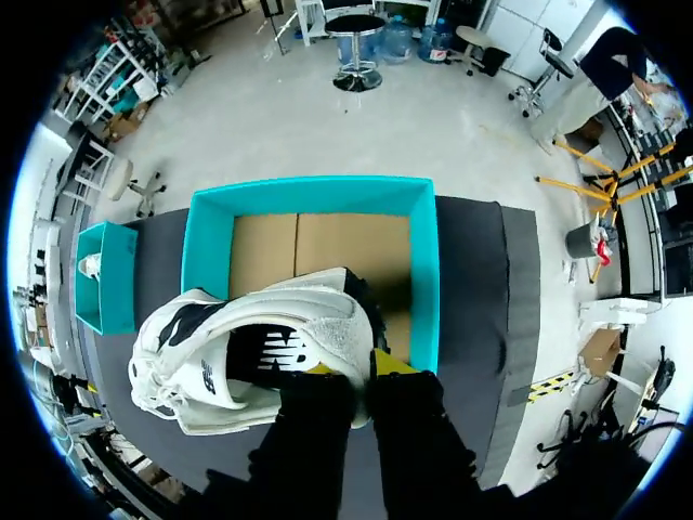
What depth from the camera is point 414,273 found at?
15.06 inches

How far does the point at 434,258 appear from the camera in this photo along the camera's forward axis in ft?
0.888

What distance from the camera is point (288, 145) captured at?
4.189 ft

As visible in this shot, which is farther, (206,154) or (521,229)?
(206,154)

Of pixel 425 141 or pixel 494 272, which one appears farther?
pixel 425 141

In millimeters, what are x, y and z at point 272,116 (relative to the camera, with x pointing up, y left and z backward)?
(1107, 674, -1314)

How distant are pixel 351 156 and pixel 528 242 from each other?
44.67 inches

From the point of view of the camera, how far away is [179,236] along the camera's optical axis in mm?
414

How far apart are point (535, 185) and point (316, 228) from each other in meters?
1.656

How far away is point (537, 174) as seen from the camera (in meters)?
1.245

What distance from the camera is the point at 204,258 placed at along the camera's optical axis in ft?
1.043

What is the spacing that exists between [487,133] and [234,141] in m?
1.868

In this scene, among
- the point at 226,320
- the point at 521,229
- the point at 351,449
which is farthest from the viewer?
the point at 521,229

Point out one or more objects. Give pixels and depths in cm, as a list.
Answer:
- shoebox (315, 193): 32.0 cm

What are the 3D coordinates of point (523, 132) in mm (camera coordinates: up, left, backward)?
(1113, -1328, -1296)

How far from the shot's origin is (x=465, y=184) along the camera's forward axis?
4.055ft

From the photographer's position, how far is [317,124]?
4.253 ft

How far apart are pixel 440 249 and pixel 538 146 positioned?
185.3cm
